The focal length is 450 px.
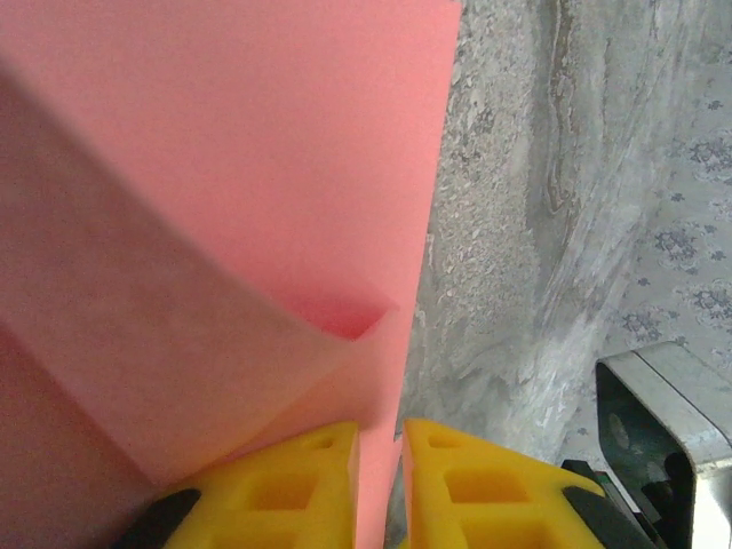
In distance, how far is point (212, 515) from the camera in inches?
2.26

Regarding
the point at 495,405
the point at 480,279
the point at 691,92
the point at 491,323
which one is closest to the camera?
the point at 480,279

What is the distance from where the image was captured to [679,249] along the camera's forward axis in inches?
22.20

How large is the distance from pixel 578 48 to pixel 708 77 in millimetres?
476

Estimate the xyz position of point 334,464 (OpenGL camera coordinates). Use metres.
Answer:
(-0.006, -0.030, -0.070)

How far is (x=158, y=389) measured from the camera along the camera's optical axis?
6.3cm

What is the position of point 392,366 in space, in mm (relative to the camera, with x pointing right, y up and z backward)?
(5, -22, -108)

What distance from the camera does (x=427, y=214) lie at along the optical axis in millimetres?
97

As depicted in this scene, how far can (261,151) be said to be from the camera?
6.3 cm

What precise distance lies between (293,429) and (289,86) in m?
0.058

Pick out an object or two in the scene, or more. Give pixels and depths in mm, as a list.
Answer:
- paper (252, 172): 63 mm

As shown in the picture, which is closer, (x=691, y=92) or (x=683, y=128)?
(x=691, y=92)

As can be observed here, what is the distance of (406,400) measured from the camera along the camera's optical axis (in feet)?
0.405

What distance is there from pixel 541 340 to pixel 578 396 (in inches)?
13.16

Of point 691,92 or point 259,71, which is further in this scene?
point 691,92

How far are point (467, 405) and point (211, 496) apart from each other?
0.127m

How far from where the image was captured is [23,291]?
0.046m

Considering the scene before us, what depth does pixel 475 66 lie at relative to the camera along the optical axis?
3.62 inches
